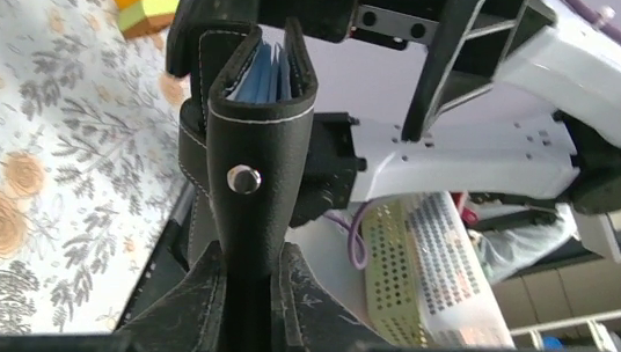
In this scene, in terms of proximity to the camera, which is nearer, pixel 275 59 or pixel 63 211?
pixel 275 59

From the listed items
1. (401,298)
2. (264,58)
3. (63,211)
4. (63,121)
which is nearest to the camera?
(264,58)

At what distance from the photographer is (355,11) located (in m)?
0.203

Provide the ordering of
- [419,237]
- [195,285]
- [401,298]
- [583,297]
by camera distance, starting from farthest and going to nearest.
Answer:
[583,297] → [419,237] → [401,298] → [195,285]

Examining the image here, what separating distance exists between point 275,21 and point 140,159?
0.829ft

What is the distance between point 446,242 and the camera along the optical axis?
2.634 ft

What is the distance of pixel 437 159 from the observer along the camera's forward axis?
0.438m

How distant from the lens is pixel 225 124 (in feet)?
0.316

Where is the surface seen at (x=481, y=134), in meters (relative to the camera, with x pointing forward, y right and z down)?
(0.457, 0.149, -0.036)

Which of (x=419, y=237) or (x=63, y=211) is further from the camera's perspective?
(x=419, y=237)

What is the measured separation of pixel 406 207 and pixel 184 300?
2.766 ft

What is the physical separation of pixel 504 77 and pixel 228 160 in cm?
28.9

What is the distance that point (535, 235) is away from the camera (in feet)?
5.059

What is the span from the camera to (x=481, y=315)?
690 millimetres

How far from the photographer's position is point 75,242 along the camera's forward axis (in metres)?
0.324

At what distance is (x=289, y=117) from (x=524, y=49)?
26.9 centimetres

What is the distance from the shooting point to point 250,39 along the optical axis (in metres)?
0.126

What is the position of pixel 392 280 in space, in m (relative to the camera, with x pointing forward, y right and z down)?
(0.822, 0.130, 0.171)

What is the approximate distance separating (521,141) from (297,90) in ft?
1.281

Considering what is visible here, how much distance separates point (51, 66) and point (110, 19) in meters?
0.110

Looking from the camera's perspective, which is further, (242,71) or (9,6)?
(9,6)

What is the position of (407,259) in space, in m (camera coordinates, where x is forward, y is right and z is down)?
(0.829, 0.155, 0.138)

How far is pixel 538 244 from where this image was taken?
1.553 metres
